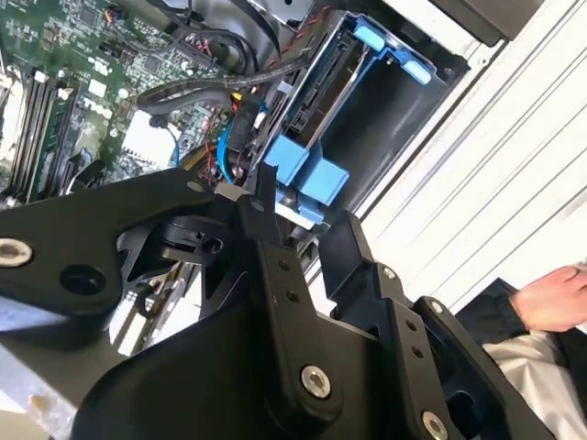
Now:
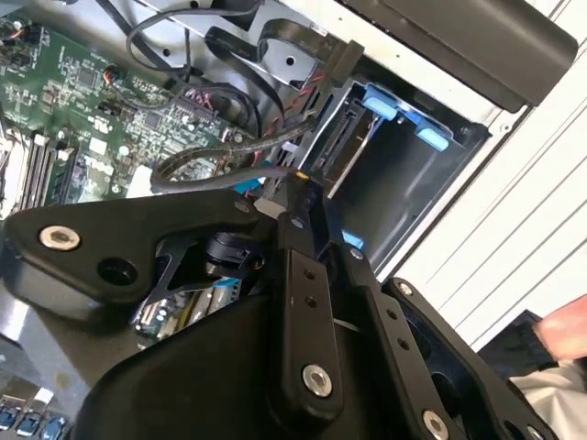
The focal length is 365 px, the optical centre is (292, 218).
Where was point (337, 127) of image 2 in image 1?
[329, 59]
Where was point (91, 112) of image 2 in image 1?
[91, 52]
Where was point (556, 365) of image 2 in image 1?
[527, 333]
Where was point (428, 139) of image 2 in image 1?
[413, 72]
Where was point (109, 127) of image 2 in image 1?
[109, 70]
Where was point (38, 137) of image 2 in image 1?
[38, 73]
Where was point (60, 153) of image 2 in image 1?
[60, 91]
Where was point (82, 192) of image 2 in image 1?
[80, 135]
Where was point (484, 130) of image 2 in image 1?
[464, 64]
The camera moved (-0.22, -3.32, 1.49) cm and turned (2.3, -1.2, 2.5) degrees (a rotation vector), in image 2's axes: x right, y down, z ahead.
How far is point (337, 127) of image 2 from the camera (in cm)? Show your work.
In image 1: (329, 59)
Lens distortion: small
Without the rotation = (329, 59) rotated by (-2.3, 1.2, -2.5) degrees = (330, 74)
Disparity in y = 74 - 127 = -53 px
Pixels from centre = 74 - 218 = -144 px
Depth = (focal length * move down - pixels from centre * move ahead) / disparity = (365 * (-3.32) - (-144) * 1.49) / (-53) = (-1211.8 - (-214.56)) / (-53) = -997.24 / (-53) = 18.8 cm
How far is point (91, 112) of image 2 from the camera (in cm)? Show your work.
In image 1: (91, 52)
Lens distortion: small
Without the rotation = (91, 52) rotated by (-2.3, 1.2, -2.5) degrees = (98, 80)
Disparity in y = 80 - 112 = -32 px
Pixels from centre = 80 - 218 = -138 px
Depth = (focal length * move down - pixels from centre * move ahead) / disparity = (365 * (-3.32) - (-138) * 1.49) / (-32) = (-1211.8 - (-205.62)) / (-32) = -1006.18 / (-32) = 31.4 cm
